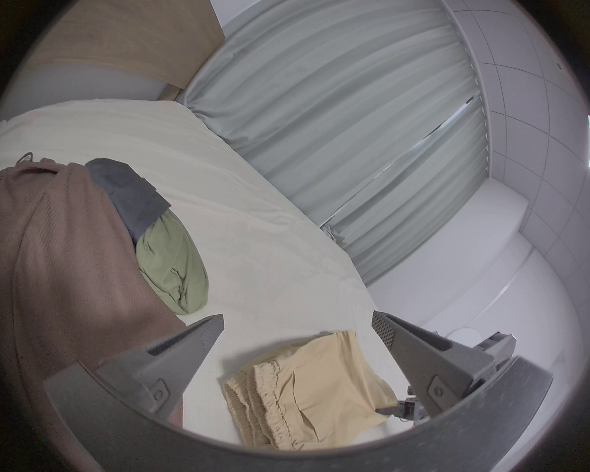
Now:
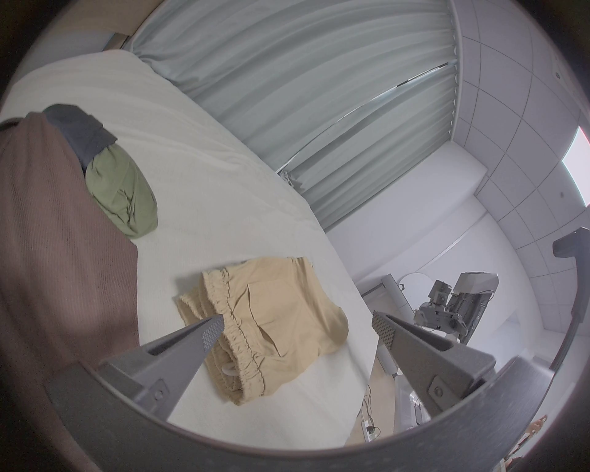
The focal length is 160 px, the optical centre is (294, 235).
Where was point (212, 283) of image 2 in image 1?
[263, 377]
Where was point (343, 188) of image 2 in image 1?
[386, 241]
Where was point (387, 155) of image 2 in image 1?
[429, 204]
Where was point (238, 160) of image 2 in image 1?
[285, 219]
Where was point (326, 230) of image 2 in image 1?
[369, 284]
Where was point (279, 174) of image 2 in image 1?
[322, 229]
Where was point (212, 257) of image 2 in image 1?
[258, 335]
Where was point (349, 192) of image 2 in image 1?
[392, 245]
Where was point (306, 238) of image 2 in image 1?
[350, 300]
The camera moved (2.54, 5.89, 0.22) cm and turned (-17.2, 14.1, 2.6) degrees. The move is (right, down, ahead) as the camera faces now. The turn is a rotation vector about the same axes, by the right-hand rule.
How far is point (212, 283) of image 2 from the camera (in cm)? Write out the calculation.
In image 1: (263, 377)
Lens distortion: too large to triangulate
Depth by eye ≈ 16.7 cm
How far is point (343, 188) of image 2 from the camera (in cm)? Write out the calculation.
In image 1: (386, 241)
Lens distortion: too large to triangulate
Depth by eye ≈ 182.7 cm
